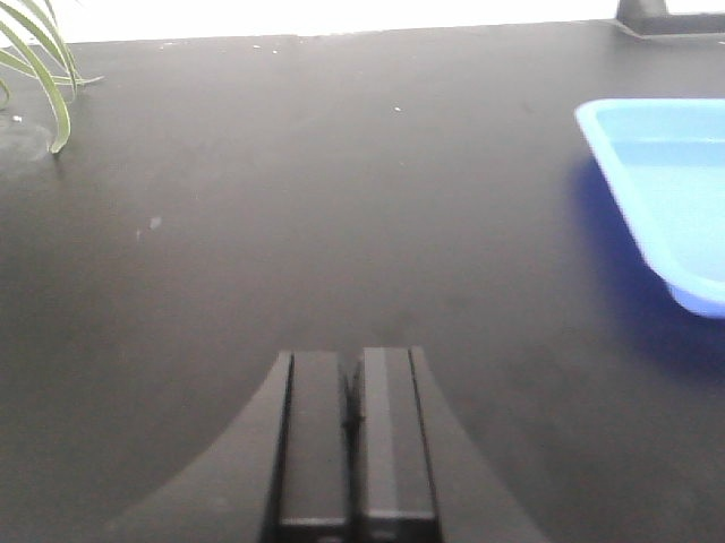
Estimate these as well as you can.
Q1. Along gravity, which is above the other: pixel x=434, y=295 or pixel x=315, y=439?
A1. It's pixel x=315, y=439.

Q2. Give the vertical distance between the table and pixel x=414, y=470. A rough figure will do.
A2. It's 147 millimeters up.

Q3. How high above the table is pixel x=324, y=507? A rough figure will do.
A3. It's 146 millimeters up.

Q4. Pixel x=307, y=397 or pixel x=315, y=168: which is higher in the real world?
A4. It's pixel x=307, y=397.

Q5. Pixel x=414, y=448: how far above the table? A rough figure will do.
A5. It's 145 millimeters up.

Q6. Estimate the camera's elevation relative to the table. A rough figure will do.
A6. It's 221 millimeters up.

